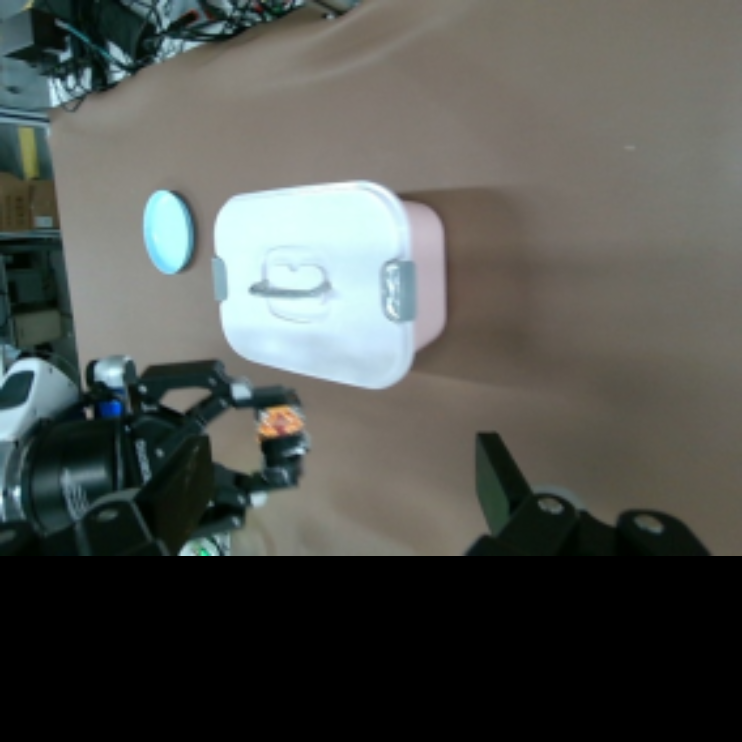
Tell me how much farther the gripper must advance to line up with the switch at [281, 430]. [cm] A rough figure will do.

18 centimetres

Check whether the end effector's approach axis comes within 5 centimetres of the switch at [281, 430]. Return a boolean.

false

